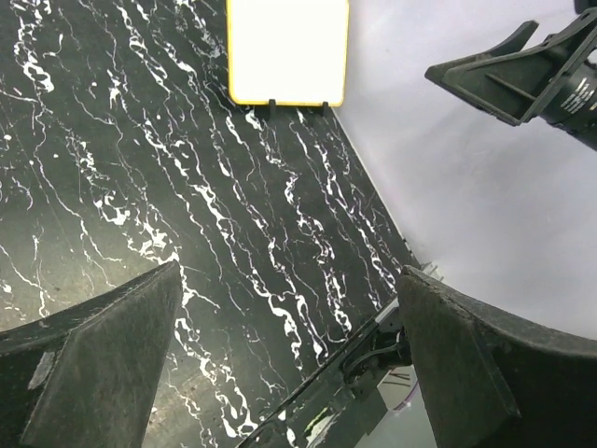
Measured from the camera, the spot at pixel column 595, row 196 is 60.9cm away.
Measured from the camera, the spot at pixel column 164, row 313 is 13.2cm away.
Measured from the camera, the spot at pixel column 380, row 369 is 61.7cm away.
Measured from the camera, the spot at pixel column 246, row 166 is 60.6cm away.
